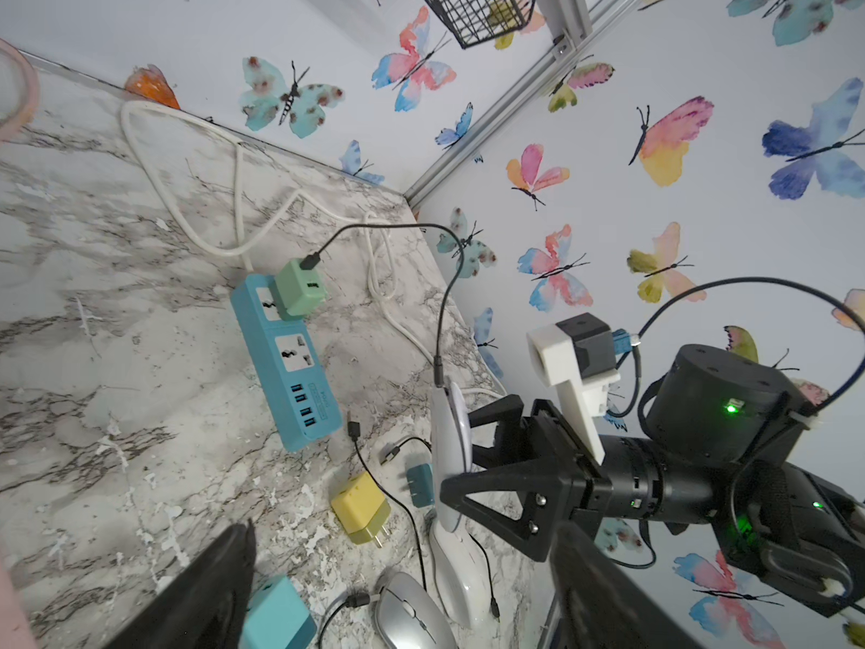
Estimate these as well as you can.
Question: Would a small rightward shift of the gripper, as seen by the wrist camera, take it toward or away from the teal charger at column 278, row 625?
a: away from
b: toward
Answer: a

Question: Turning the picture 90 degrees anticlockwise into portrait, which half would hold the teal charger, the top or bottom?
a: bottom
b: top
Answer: a

